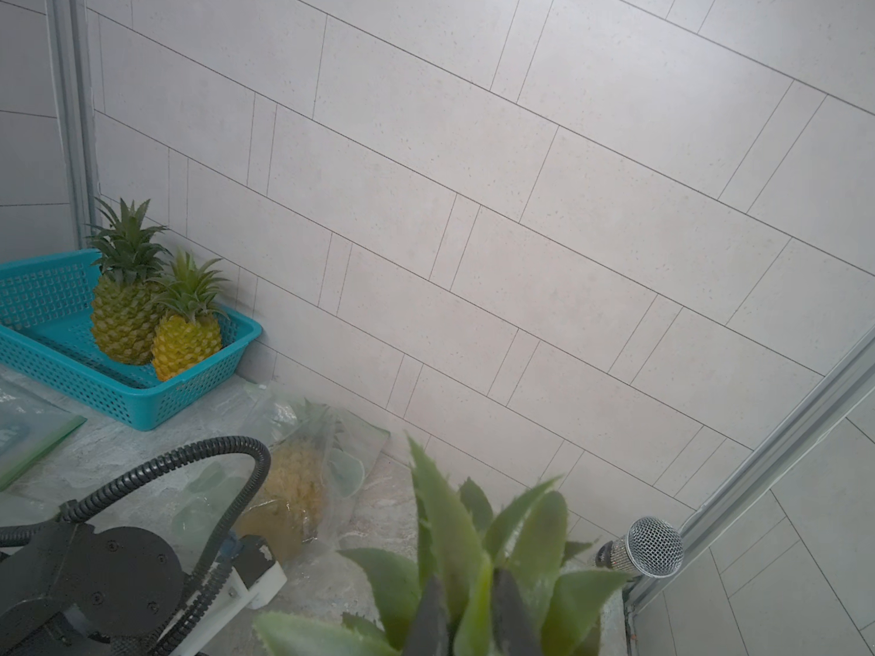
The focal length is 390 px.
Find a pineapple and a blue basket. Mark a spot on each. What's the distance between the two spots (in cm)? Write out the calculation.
Pineapple: at (127, 312), depth ≈ 61.3 cm
Blue basket: at (17, 305), depth ≈ 62.6 cm
Gap in the image plane ≈ 18.6 cm
Depth gap = 62.6 - 61.3 = 1.3 cm
Straight-line distance = √(gap in the image plane² + depth gap²) = √(18.6² + 1.3²) = 18.6 cm
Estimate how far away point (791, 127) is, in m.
0.435
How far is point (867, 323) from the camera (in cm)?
48.9
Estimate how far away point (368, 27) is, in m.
0.492
